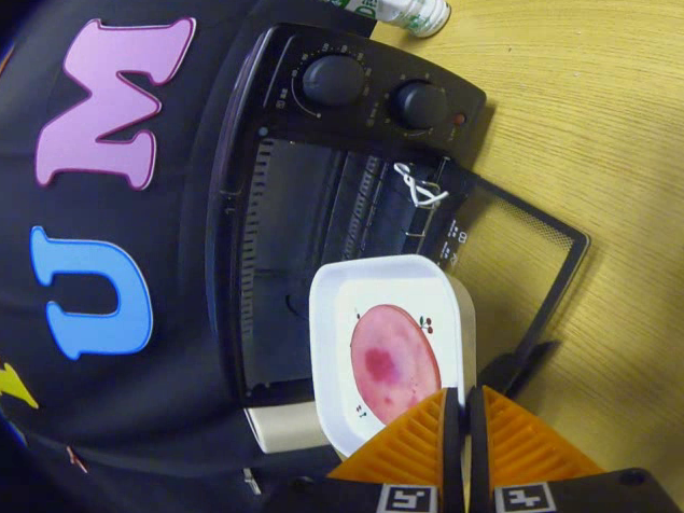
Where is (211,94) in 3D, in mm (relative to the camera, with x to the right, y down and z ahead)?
(-279, -333, 576)

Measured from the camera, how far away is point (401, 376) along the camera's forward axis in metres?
0.18

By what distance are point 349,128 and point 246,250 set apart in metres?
0.11

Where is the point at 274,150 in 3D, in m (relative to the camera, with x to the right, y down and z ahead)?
(-0.045, -0.071, 0.205)

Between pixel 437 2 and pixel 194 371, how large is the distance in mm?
930

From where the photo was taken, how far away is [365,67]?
189mm

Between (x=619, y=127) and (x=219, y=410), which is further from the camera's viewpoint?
(x=219, y=410)

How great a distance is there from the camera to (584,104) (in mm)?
178

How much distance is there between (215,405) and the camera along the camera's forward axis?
824mm

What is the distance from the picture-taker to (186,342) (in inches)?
29.73

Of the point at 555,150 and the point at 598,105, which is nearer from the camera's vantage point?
the point at 598,105

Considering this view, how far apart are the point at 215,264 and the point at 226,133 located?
9.3cm

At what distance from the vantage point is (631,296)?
16.0 cm

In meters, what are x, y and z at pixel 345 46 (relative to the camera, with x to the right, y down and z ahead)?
(-0.010, -0.140, 0.177)

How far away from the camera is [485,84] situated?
25.7 cm

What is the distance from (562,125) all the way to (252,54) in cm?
21.5

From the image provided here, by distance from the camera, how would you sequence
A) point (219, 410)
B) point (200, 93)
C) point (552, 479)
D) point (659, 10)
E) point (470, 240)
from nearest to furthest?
point (552, 479) < point (659, 10) < point (470, 240) < point (200, 93) < point (219, 410)

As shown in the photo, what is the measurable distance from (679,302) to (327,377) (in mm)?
237

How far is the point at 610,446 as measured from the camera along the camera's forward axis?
0.16m

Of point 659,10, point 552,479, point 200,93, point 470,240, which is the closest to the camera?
point 552,479

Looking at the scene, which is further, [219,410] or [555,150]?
[219,410]

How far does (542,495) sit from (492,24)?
0.38m

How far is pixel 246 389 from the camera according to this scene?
0.30 metres
